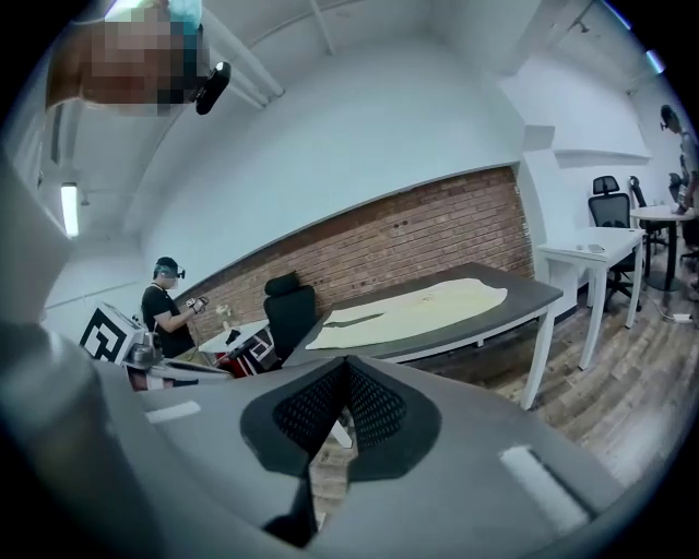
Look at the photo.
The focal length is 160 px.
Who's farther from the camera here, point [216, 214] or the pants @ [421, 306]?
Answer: point [216, 214]
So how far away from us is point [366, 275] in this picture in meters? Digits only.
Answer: 1.3
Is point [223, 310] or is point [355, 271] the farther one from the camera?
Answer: point [223, 310]
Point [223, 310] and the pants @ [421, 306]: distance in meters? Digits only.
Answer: 2.0
